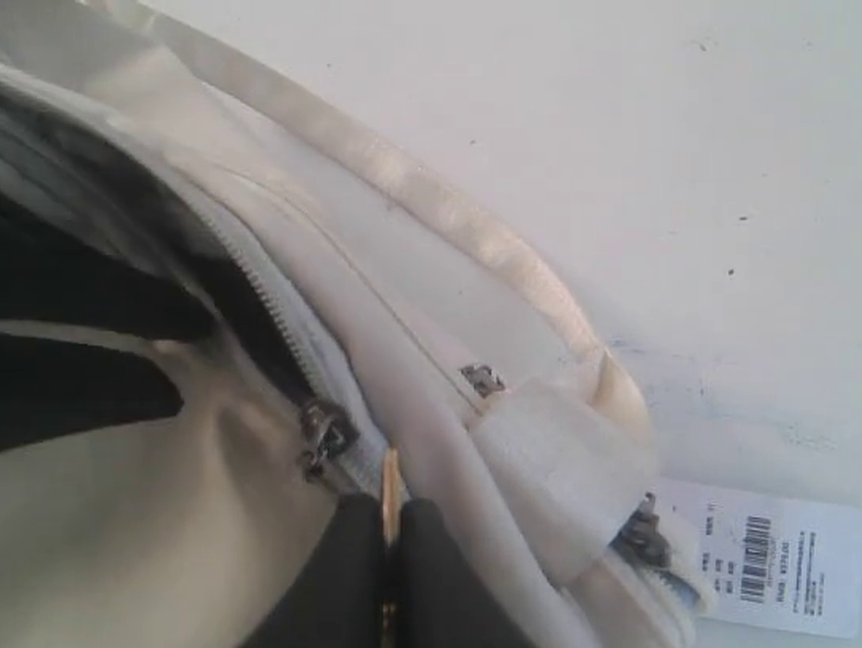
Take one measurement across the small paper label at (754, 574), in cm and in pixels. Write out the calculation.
Actual size ≈ 4.7 cm
Edge pixels: (747, 623), (766, 495)
Size in pixels = sqrt((766 - 747)^2 + (623 - 495)^2) = 129 px
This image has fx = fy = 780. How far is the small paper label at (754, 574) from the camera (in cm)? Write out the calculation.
Distance from the camera = focal length * actual size / size in pixels = 780 * 4.7 / 129 = 28.4 cm
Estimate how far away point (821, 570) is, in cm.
28.9
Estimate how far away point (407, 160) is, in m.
0.332
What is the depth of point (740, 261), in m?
0.310
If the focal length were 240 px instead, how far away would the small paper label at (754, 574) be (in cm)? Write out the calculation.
Distance from the camera = focal length * actual size / size in pixels = 240 * 4.7 / 129 = 8.7 cm
